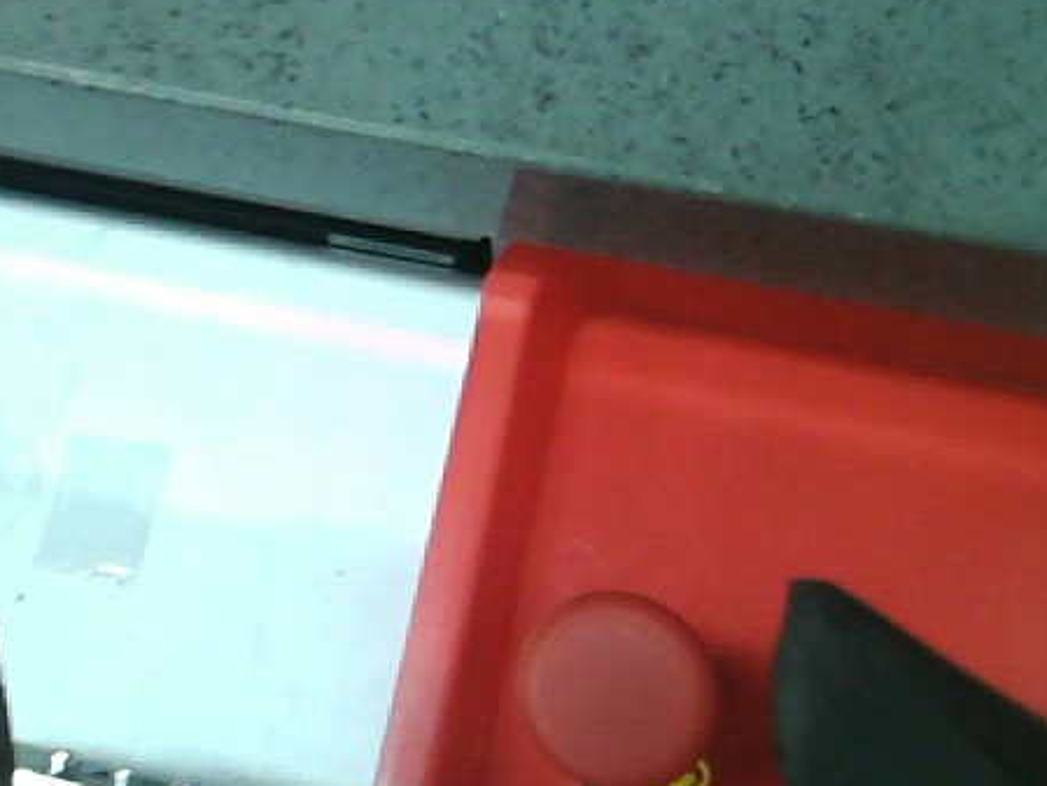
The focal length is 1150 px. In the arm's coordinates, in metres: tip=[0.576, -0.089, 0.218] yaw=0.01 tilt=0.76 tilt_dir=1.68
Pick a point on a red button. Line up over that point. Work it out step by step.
Red button: pixel (616, 677)
Spot straight below the gripper: (484, 783)
Gap right in the image ≈ 0.029 m
Gap up in the image ≈ 0.015 m
Image right, in the arm's axes = (cos(yaw), sin(yaw)) = (cos(0.01), sin(0.01)) = (1.000, 0.010)
Image up, in the arm's axes = (-sin(yaw), cos(yaw)) = (-0.010, 1.000)
Move = gap right × image right + gap up × image up = 0.029 × (1.000, 0.010) + 0.015 × (-0.010, 1.000) = (0.029, 0.015) m
Goal = tip + move = (0.576, -0.089) + (0.029, 0.015) = (0.605, -0.074) m
Length of the move = √(0.029² + 0.015²) = 0.033 m
Lined up before moving (within 0.02 m)? 0.033 ≥ 0.02, so no
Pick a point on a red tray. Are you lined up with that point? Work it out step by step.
Red tray: pixel (696, 444)
Spot straight below the gripper: (484, 783)
Gap right in the image ≈ 0.061 m
Gap up in the image ≈ 0.083 m
Image right, in the arm's axes = (cos(yaw), sin(yaw)) = (cos(0.01), sin(0.01)) = (1.000, 0.010)
Image up, in the arm's axes = (-sin(yaw), cos(yaw)) = (-0.010, 1.000)
Move = gap right × image right + gap up × image up = 0.061 × (1.000, 0.010) + 0.083 × (-0.010, 1.000) = (0.060, 0.084) m
Goal = tip + move = (0.576, -0.089) + (0.060, 0.084) = (0.636, -0.005) m
Length of the move = √(0.060² + 0.084²) = 0.103 m
Lined up (within 0.02 m)? 0.103 ≥ 0.02, so no
